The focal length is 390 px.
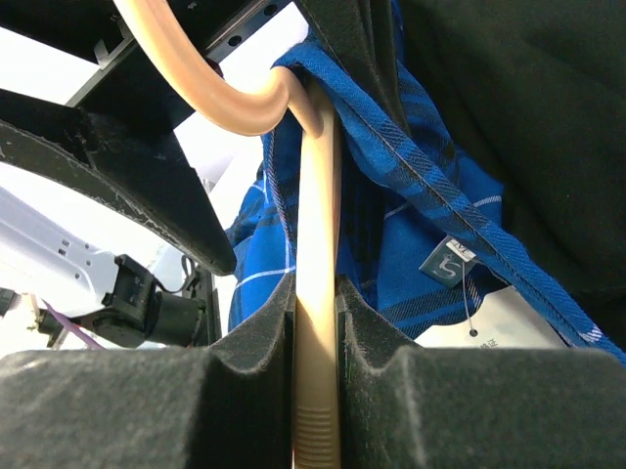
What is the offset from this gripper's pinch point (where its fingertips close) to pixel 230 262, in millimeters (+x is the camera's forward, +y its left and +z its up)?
(26, 40, 5)

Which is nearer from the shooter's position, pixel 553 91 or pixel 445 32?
pixel 553 91

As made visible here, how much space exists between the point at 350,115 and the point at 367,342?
0.228 feet

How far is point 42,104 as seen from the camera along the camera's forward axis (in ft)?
0.444

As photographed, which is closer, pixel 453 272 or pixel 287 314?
pixel 287 314

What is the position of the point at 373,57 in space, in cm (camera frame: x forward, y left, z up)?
(12.1, -1.7, 5.8)

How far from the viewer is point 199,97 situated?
3.01 inches

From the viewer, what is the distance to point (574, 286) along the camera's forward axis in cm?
16.9

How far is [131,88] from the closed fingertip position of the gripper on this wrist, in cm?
10.8

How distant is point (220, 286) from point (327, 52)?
17.23 inches

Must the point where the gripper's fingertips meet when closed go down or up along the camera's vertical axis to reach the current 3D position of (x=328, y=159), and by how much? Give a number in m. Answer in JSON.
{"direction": "up", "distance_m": 0.042}

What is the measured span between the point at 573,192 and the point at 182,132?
58.0cm

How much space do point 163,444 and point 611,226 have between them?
18.6 centimetres

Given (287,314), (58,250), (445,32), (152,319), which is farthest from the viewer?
(152,319)

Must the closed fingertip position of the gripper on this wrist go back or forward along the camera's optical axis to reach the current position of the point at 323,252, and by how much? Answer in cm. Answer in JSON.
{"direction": "back", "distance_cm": 3.2}

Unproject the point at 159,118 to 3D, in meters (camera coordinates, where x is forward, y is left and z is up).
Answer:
(0.178, 0.075, 0.057)

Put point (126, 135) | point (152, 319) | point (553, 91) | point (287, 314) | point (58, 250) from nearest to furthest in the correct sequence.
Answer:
point (287, 314) → point (126, 135) → point (553, 91) → point (58, 250) → point (152, 319)

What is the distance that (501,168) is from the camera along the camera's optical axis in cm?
22.0

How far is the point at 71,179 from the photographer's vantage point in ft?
0.465

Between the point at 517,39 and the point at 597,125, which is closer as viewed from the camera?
the point at 597,125

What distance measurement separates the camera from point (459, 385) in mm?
33

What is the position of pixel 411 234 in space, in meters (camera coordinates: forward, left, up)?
(0.202, -0.048, 0.003)

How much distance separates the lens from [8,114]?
0.399ft

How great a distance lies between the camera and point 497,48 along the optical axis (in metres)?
0.214

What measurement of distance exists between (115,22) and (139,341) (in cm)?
39.3

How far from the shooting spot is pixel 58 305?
1.297 feet

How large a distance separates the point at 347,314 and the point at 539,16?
0.202 metres
